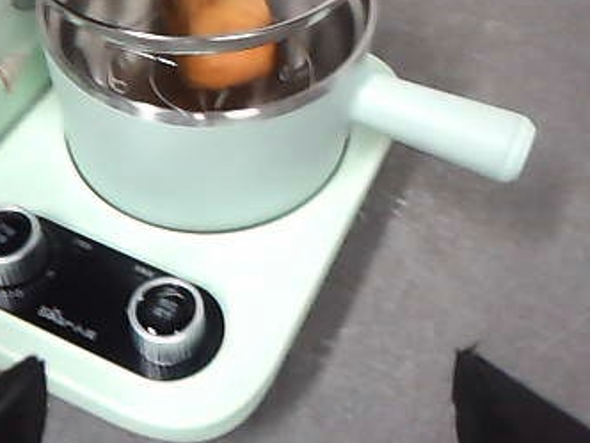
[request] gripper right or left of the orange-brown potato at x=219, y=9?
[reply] right
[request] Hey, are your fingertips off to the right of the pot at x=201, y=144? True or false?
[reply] true
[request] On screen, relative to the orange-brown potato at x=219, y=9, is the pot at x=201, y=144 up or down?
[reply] down
